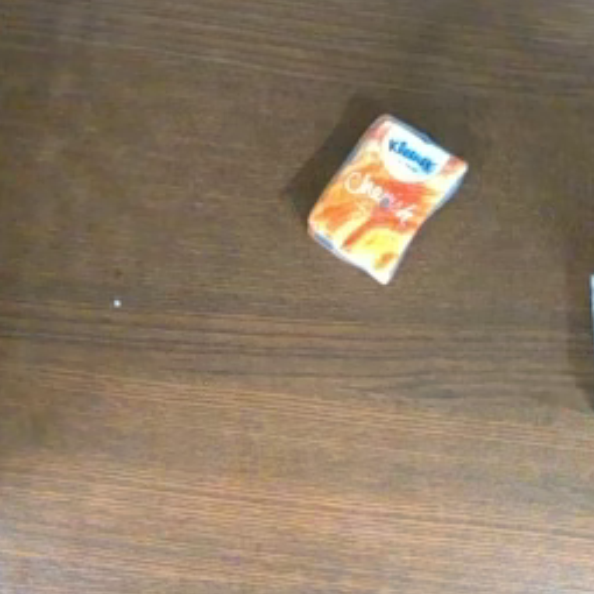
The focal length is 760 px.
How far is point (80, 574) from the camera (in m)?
0.380
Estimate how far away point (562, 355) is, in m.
0.408
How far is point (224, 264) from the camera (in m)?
0.413
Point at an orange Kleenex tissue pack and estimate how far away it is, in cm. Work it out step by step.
Position in the image: (399, 175)
Edge pixels: (341, 258), (426, 138)
Span in the image = √((426 - 341)² + (258 - 138)²) = 147 px
True span ≈ 7.9 cm
Distance from the camera = focal length · true span / span in the image = 760 · 7.9 / 147 = 40.8 cm
